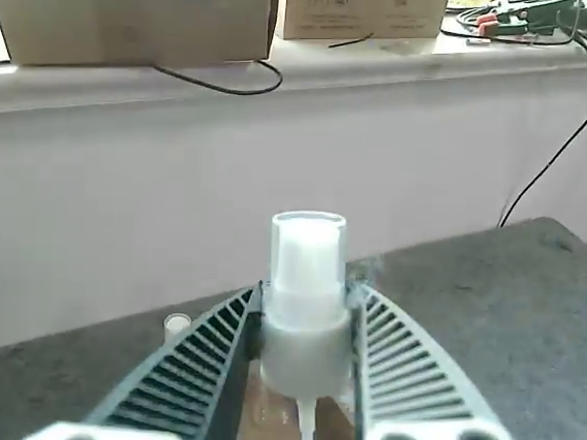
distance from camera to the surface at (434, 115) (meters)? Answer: Approximately 0.563 meters
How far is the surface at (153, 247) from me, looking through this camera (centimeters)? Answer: Approximately 47.3 centimeters
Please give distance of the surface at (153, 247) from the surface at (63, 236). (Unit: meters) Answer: Approximately 0.084 meters
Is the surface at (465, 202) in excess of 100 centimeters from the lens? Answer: No
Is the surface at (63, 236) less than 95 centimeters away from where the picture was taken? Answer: Yes
